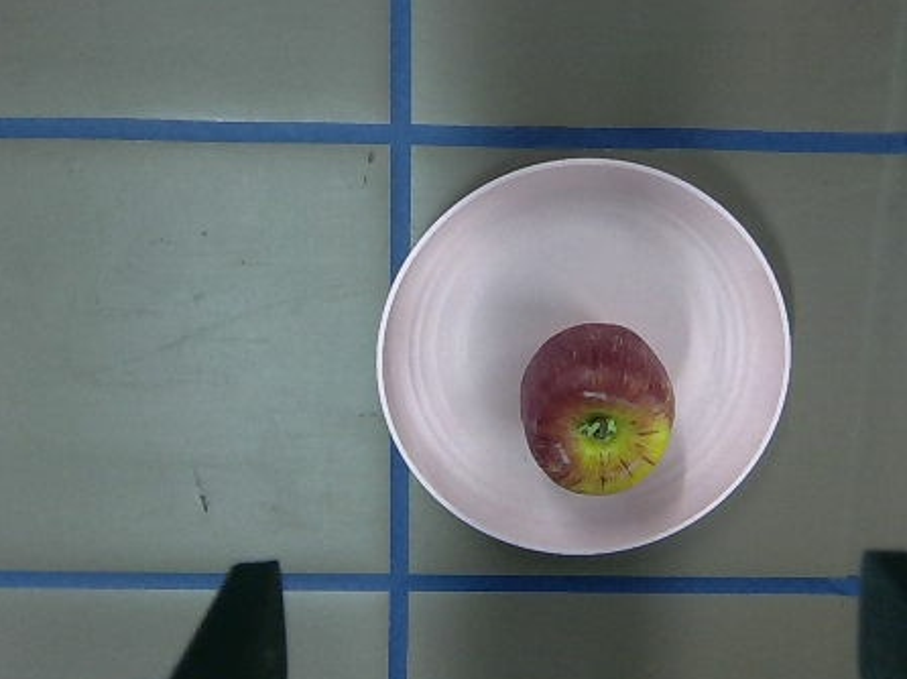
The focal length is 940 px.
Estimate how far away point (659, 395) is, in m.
0.42
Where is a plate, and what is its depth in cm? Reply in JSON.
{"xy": [487, 340], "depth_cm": 47.5}
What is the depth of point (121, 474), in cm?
49.2
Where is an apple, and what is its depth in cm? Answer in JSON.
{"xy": [600, 409], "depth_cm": 41.1}
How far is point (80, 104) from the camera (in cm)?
45.3
